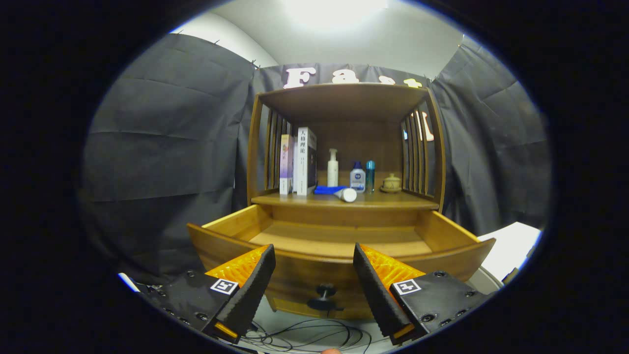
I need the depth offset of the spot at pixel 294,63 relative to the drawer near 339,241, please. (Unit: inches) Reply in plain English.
The spot at pixel 294,63 sits 28.0 inches further back.
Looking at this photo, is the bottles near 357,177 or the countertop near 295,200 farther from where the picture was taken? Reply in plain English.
The more distant is the bottles.
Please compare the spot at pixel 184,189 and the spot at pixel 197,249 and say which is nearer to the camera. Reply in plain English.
Looks like the spot at pixel 197,249.
